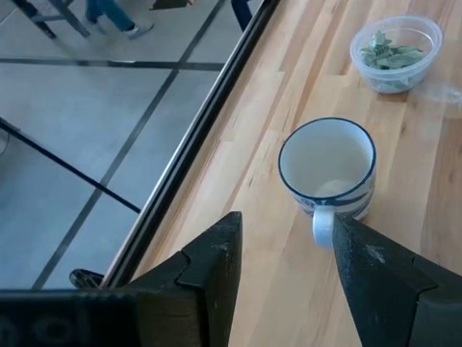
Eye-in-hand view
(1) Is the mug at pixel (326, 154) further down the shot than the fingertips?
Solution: No.
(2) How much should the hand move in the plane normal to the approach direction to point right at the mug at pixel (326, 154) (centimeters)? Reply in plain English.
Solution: It's 5.5 cm to the right and 3.6 cm down.
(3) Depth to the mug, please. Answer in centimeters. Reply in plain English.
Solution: 33.3 cm from the camera.
